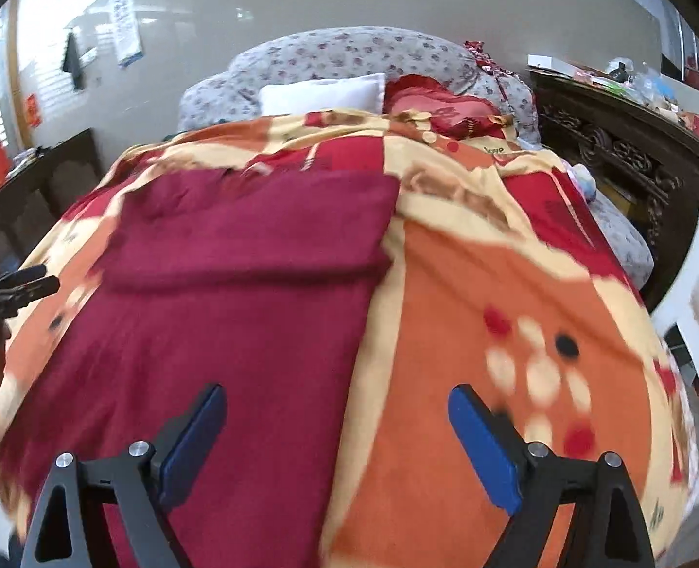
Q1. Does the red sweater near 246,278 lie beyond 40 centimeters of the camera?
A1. No.

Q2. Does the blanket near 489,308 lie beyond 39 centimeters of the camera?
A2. No.

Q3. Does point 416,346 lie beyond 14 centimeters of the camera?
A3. Yes.

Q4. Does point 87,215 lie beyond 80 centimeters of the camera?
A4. No.

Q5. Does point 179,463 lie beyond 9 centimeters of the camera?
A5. No.

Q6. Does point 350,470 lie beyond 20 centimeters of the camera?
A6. No.

